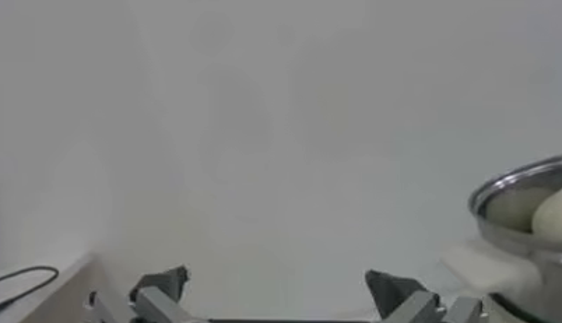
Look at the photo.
Prompt: Tell me the distance between point (x=153, y=150) and point (x=108, y=216). In cm, please. Number only.
Response: 13.4

Prompt: Tell me the distance between point (x=449, y=30) and point (x=189, y=250). In cm, please. Number only.
Response: 52.3

Prompt: Tell me the distance between point (x=23, y=80) and point (x=146, y=203). In cm, please. Number only.
Response: 28.1

Prompt: How far off is point (x=189, y=250) from whoever took this picture in cm? Number only.
Response: 74.1

Prompt: What's the depth of point (x=146, y=203) in this frame in cm? Number only.
Response: 73.5

Prompt: Estimate depth: point (x=153, y=150). In cm, please. Number only.
Response: 72.6

Prompt: How far away from the viewer does point (x=108, y=216) sit in cm? Number only.
Response: 74.0

Prompt: Tell me the distance from the camera to point (x=449, y=30). In cm, please. Number only.
Response: 68.4

